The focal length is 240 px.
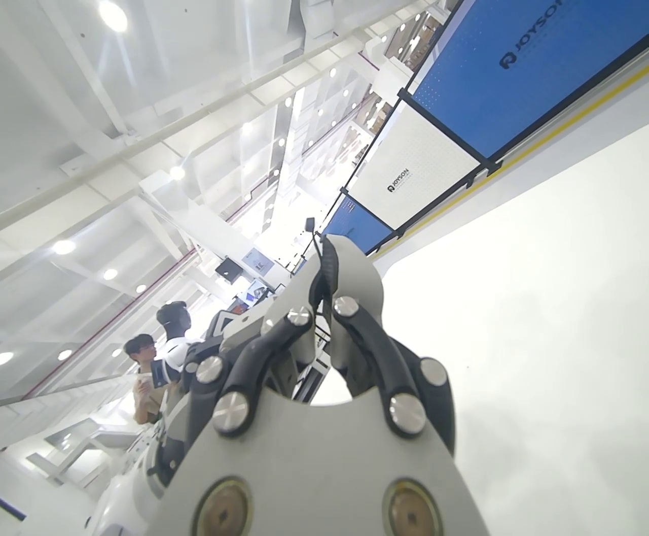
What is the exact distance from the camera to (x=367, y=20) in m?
8.82

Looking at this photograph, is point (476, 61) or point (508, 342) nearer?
point (508, 342)

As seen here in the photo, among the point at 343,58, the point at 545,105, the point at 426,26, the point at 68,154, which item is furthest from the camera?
the point at 426,26

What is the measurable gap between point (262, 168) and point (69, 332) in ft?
24.14

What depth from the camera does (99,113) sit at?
481.6cm

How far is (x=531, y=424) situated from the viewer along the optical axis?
0.574 ft

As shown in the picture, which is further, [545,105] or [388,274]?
[545,105]

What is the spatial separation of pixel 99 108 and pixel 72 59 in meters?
0.85

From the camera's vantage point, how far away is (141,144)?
211.69 inches

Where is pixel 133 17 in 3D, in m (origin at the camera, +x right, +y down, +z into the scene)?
(-3.813, -4.657, 4.338)

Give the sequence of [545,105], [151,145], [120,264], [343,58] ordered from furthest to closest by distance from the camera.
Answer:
1. [343,58]
2. [120,264]
3. [151,145]
4. [545,105]

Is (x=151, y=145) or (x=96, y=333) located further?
(x=96, y=333)

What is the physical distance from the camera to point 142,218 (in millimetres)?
6026

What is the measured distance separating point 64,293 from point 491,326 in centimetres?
840.2

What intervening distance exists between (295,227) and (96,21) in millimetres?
6191

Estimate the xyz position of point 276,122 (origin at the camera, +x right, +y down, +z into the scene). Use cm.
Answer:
(-179.0, -471.3, 791.7)

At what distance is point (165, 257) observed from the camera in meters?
7.53

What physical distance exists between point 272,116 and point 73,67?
14.970 ft

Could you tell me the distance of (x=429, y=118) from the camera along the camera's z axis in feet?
6.91

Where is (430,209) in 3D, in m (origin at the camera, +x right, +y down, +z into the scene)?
(1.240, -0.574, 2.775)

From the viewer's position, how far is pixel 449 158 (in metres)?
2.26

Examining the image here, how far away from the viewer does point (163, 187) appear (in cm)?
525.3

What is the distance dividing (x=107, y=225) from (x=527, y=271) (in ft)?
25.43
